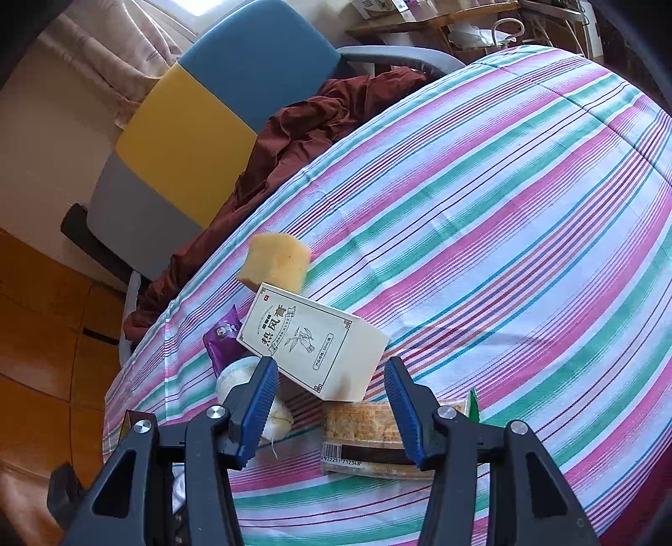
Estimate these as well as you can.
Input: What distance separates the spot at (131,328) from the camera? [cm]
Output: 53 centimeters
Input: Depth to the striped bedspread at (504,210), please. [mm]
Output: 159 millimeters
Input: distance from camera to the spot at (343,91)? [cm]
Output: 41 centimeters
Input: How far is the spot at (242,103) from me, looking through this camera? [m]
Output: 0.58 meters
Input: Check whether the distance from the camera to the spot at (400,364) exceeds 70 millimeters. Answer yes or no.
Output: yes
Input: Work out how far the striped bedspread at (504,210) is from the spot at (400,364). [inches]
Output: 6 inches
